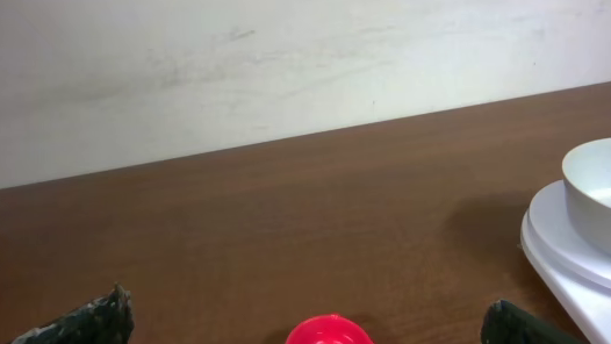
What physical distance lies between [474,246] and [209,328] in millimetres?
242

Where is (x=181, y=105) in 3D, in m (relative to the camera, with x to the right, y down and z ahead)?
(-0.192, -0.104, 0.593)

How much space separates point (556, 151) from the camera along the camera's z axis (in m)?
0.46

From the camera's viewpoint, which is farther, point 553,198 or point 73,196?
point 73,196

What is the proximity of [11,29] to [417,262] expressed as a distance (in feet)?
2.00

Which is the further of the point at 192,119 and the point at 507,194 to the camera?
the point at 192,119

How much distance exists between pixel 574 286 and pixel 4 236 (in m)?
0.63

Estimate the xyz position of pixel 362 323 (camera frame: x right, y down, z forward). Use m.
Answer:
(0.044, 0.117, 0.285)

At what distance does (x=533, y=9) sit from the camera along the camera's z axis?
558 mm

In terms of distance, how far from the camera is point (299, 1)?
53.5cm

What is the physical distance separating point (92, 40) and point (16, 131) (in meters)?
0.20

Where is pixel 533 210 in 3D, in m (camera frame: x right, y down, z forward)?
(0.193, 0.033, 0.311)

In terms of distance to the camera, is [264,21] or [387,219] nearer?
[387,219]

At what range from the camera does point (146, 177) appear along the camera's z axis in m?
0.58

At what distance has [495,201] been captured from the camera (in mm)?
391

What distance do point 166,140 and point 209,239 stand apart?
0.27 meters

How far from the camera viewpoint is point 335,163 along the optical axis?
52.3 centimetres

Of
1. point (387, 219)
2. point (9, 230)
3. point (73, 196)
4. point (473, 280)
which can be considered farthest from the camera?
point (73, 196)

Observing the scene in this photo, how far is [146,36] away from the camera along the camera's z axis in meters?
0.55

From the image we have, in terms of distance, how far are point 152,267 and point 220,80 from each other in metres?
0.31

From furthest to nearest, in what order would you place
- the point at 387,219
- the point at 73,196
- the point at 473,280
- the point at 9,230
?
the point at 73,196 → the point at 9,230 → the point at 387,219 → the point at 473,280

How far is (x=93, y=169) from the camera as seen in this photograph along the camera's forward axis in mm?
632

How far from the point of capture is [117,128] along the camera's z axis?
604 mm
